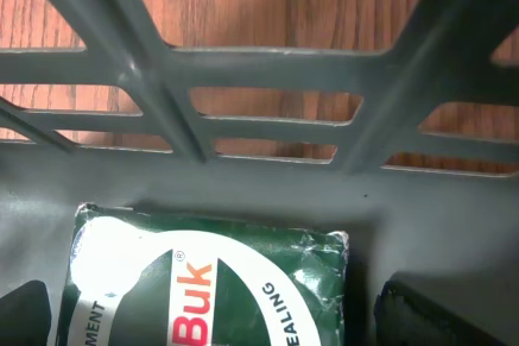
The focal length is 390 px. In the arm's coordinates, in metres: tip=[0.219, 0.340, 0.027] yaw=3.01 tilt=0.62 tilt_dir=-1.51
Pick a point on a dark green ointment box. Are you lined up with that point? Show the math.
Dark green ointment box: at (203, 297)
Spot straight below the gripper: (207, 304)
Error right in the picture ≈ 0.001 m
Error up in the picture ≈ 0.004 m
Picture right, in the arm's axes = (cos(yaw), sin(yaw)) = (cos(3.01), sin(3.01)) = (-0.991, 0.131)
Picture up, in the arm's axes = (-sin(yaw), cos(yaw)) = (-0.131, -0.991)
Move = error right × picture right + error up × picture up = 0.001 × (-0.991, 0.131) + 0.004 × (-0.131, -0.991) = (-0.002, -0.004) m
Goal = tip + move = (0.219, 0.340) + (-0.002, -0.004) = (0.217, 0.336) m
Length of the move = √((-0.002)² + (-0.004)²) = 0.004 m
Lined up (within 0.02 m)? 0.004 < 0.02, so yes
